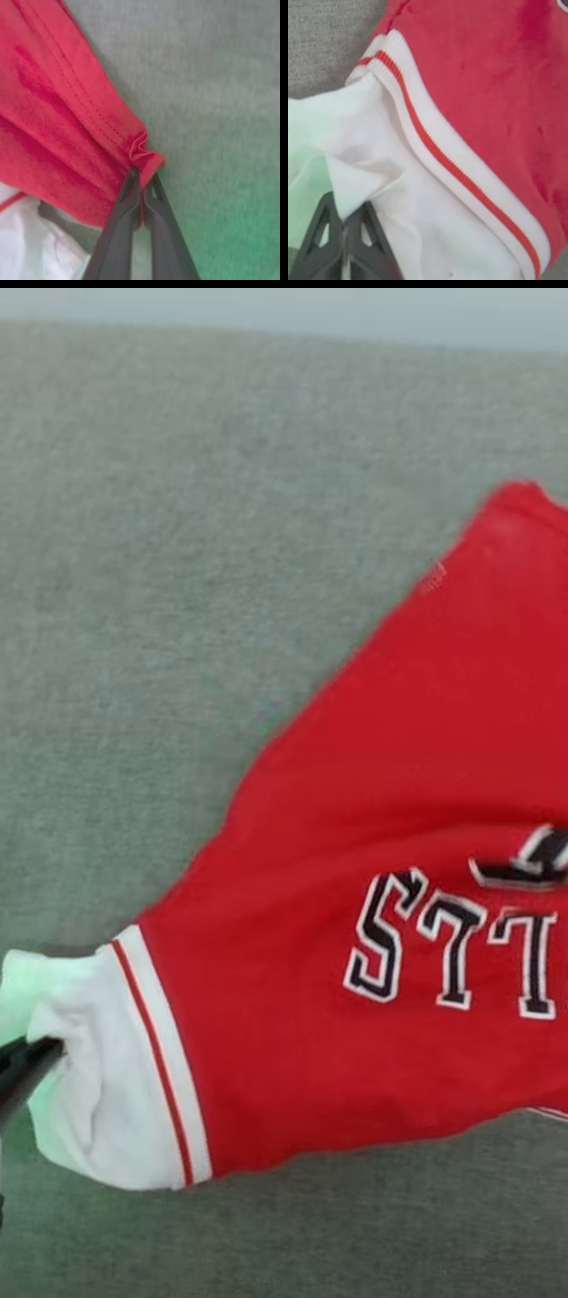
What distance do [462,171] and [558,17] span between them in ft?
0.294

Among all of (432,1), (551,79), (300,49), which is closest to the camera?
(300,49)

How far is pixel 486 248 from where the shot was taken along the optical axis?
127 mm

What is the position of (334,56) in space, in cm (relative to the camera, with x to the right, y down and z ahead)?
(-3.3, -3.0, 11.9)

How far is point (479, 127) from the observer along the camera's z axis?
14.2 cm

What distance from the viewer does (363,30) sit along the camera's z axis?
0.124 metres

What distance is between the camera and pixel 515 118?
0.155m

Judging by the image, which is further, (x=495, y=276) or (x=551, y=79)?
(x=551, y=79)

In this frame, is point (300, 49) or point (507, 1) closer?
point (300, 49)

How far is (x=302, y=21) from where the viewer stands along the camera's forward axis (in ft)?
0.378

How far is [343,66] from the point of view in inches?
4.73

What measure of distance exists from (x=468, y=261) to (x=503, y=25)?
9.8 centimetres

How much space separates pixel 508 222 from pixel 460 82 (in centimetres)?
5.7

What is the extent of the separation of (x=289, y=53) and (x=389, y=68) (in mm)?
36

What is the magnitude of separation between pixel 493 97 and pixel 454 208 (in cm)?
5.3

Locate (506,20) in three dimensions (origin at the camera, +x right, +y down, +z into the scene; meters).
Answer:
(0.033, -0.051, 0.156)

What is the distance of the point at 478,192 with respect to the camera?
131mm

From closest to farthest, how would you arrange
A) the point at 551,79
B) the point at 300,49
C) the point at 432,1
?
the point at 300,49 < the point at 432,1 < the point at 551,79

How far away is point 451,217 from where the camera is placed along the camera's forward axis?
12.5cm

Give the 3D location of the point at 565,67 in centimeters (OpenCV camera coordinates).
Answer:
(6.0, -3.2, 16.8)

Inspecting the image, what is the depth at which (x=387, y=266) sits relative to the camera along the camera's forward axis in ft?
0.238

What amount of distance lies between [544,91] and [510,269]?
79 millimetres
